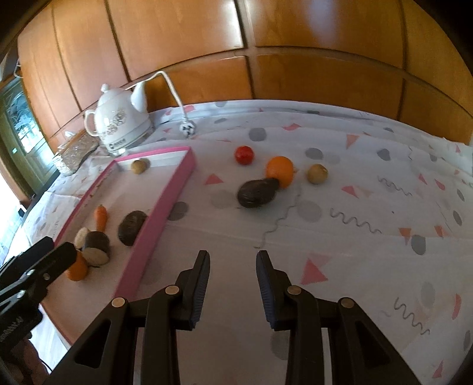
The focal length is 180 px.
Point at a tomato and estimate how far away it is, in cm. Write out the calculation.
Position in the image: (244, 154)
Edge pixels: (234, 155), (254, 155)
Size in the image = 254 - 234 = 20 px
Real size ~ 2.8 cm
Distance = focal length * real size / size in the image = 180 * 2.8 / 20 = 25.2 cm
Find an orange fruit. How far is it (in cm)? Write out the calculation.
Position in the image: (280, 167)
Edge pixels: (268, 161), (292, 179)
Size in the image = sqrt((292 - 268)**2 + (179 - 161)**2) = 30 px
Real size ~ 3.5 cm
Distance = focal length * real size / size in the image = 180 * 3.5 / 30 = 21.0 cm
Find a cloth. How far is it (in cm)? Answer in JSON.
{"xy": [381, 235], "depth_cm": 14.9}
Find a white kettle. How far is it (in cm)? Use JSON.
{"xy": [122, 120], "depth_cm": 34.2}
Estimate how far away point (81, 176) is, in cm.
39.4
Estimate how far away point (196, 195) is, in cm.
22.9
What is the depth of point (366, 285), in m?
0.12
